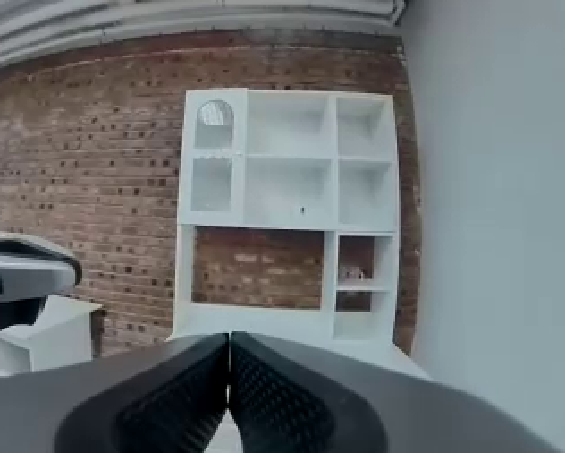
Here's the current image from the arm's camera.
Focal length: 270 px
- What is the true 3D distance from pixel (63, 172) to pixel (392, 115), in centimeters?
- ~205.8 cm
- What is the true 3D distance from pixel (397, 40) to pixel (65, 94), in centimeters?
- ~244.9 cm
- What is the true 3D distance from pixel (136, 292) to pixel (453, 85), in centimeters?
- ~212.6 cm
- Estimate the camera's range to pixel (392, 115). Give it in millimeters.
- ~1280 mm
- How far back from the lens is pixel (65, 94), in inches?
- ~57.5 in
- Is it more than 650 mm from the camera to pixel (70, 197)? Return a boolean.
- true
